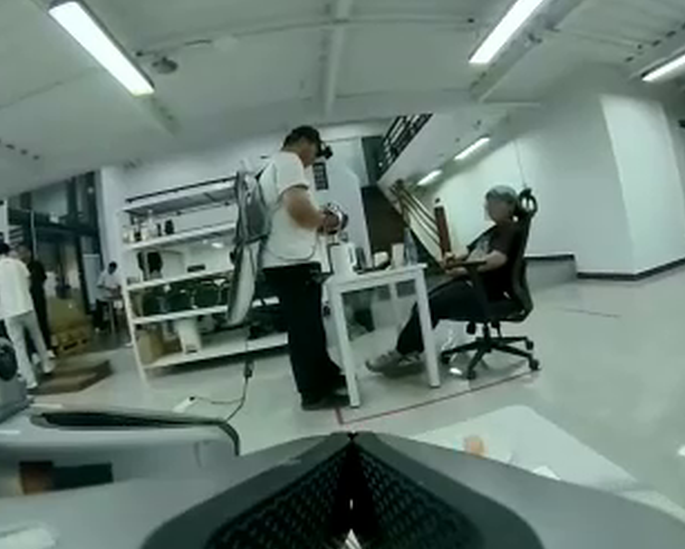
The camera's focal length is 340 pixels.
(1) How much farther away does the point at (x=570, y=172) sit than the point at (x=317, y=362), in meters?
Solution: I'd say 2.0 metres.
(2) Compute the depth of the point at (x=407, y=384) in camera coordinates. Answer in meters.
Solution: The depth is 2.0 metres.
(3) Nearer to camera: the point at (x=262, y=85), or the point at (x=313, y=10)?
Solution: Looks like the point at (x=313, y=10).
